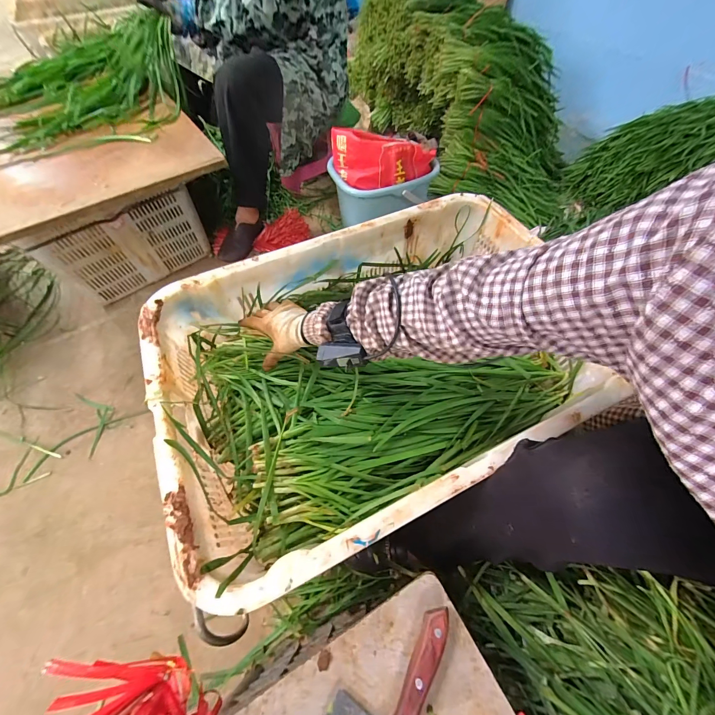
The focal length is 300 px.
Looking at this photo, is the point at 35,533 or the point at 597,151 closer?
the point at 35,533

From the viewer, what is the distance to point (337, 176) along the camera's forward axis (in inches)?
32.47

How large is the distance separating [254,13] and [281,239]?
518mm

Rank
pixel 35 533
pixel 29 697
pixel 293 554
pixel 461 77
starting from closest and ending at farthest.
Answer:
pixel 293 554 < pixel 29 697 < pixel 35 533 < pixel 461 77

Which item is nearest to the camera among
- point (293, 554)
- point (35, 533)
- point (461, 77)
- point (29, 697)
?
point (293, 554)

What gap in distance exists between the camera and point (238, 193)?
0.983 m

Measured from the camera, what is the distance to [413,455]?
489 mm

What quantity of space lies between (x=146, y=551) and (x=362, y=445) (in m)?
0.531

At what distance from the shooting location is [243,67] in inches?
28.44

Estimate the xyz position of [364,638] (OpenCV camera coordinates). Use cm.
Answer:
(0.8, 29.9, 32.4)

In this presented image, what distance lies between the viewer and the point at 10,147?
0.682 metres

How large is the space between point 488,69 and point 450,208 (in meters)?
0.823

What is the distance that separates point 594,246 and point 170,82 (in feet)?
3.708

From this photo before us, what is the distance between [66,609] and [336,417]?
2.103 ft

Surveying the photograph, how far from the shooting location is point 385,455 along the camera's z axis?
18.76 inches

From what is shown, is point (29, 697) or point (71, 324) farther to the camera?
point (71, 324)

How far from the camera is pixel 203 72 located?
3.470 ft

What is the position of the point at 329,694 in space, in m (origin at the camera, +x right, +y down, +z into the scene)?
(-0.028, 0.333, 0.300)

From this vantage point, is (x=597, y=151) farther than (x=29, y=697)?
Yes

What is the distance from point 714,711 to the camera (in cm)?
28.7

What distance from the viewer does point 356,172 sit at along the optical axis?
0.813 meters

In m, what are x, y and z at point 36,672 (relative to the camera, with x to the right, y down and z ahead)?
(-0.560, 0.549, 0.530)

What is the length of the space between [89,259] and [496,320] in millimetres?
1023
